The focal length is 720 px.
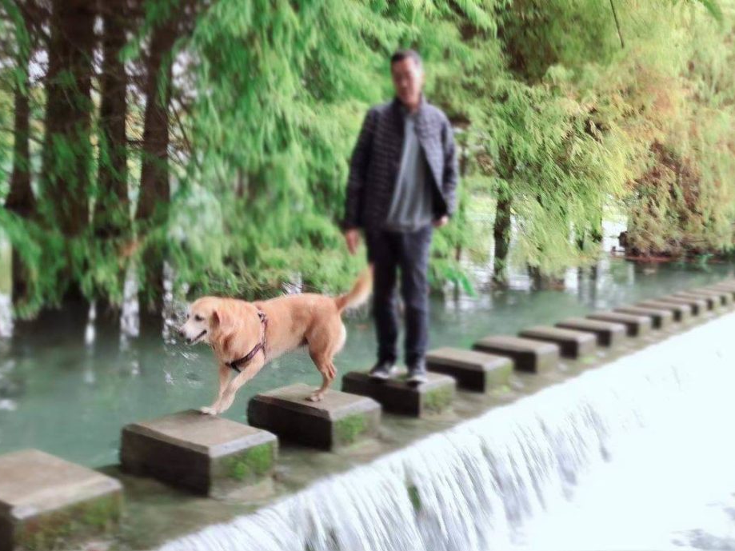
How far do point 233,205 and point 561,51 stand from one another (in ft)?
14.2

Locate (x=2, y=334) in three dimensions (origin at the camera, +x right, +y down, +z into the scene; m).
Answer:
(-2.79, 0.45, 5.51)

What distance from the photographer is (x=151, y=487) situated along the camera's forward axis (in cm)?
218

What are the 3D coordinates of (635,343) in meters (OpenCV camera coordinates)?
(1.81, 0.46, 4.91)

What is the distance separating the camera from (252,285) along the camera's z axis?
4944 millimetres

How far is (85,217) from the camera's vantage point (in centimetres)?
501

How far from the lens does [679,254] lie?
38.5ft

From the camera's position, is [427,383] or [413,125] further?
[427,383]

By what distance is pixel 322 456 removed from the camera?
8.32ft

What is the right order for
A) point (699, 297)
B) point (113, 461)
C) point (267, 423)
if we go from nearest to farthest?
point (267, 423) < point (113, 461) < point (699, 297)

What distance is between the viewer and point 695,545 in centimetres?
310

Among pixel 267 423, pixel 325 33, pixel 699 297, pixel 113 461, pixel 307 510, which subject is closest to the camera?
pixel 307 510

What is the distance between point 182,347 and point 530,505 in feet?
9.28

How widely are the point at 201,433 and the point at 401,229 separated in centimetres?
97

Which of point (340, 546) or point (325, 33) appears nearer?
point (340, 546)

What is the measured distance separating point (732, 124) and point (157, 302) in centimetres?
884

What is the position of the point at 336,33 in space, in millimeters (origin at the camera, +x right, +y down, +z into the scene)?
(-202, -1561, 4671)

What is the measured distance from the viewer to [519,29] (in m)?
7.41

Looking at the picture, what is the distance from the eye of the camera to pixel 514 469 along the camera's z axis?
3.14 metres

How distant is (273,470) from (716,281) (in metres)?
10.5

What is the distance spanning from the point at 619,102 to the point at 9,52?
5527 mm

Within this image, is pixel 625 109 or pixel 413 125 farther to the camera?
pixel 625 109

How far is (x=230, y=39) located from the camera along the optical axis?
170 inches
